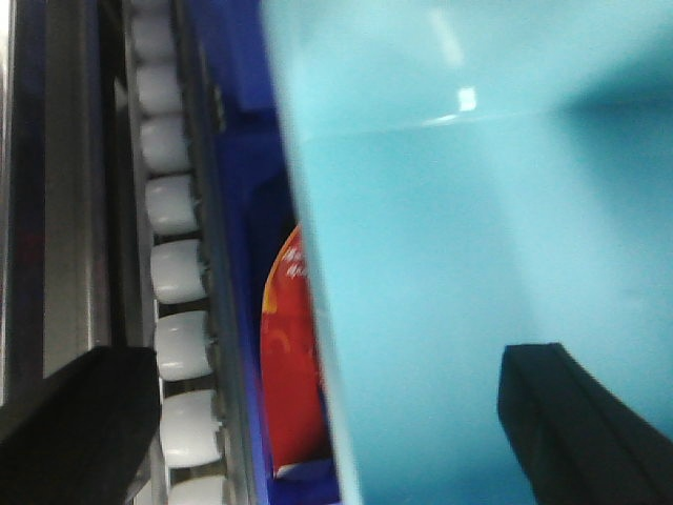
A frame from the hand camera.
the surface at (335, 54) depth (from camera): 238 millimetres
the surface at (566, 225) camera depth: 263 millimetres
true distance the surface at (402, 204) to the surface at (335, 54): 79 millimetres
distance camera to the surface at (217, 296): 256 millimetres
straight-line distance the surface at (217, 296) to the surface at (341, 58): 128 millimetres
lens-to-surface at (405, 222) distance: 256 millimetres
